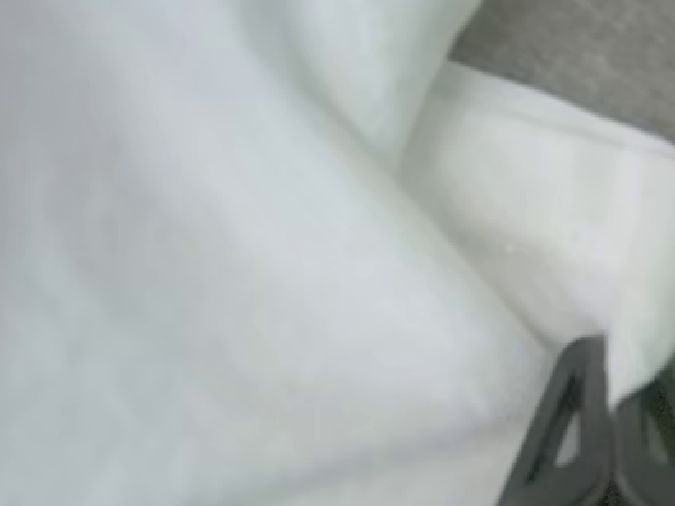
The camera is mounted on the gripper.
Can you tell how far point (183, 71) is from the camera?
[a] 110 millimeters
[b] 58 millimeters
a
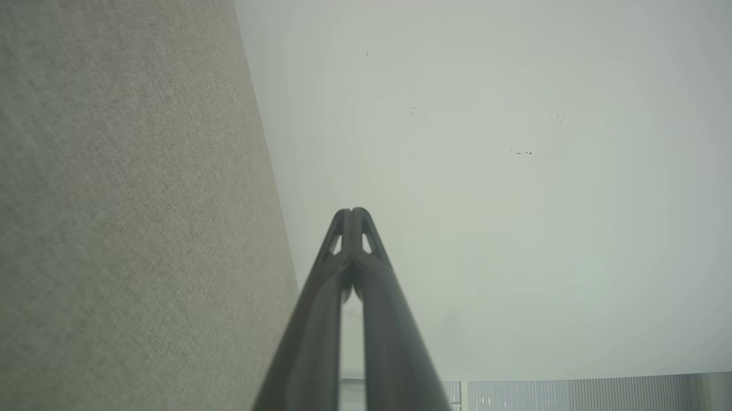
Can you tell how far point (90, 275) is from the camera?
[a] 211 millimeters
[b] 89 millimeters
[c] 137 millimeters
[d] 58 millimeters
c
